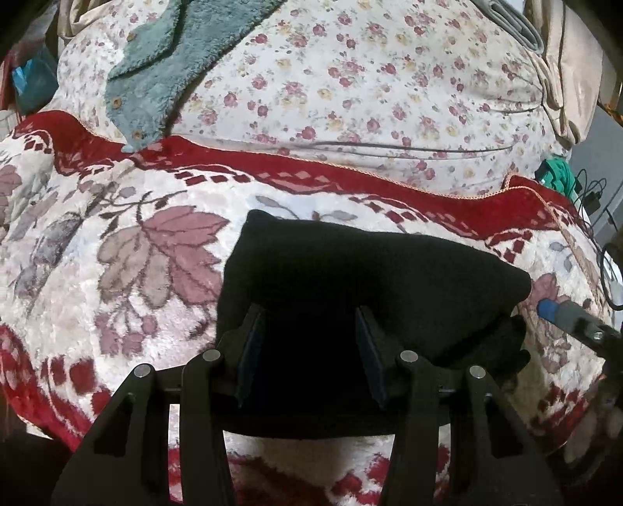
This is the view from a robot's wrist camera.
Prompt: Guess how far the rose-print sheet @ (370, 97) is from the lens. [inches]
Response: 14.1in

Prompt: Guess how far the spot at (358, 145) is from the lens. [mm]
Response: 387mm

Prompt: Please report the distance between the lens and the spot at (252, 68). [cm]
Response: 33.4cm

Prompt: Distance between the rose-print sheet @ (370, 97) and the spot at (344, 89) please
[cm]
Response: 5.1cm

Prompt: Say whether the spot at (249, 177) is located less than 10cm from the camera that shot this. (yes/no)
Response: no

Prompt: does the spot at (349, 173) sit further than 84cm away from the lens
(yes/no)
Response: no

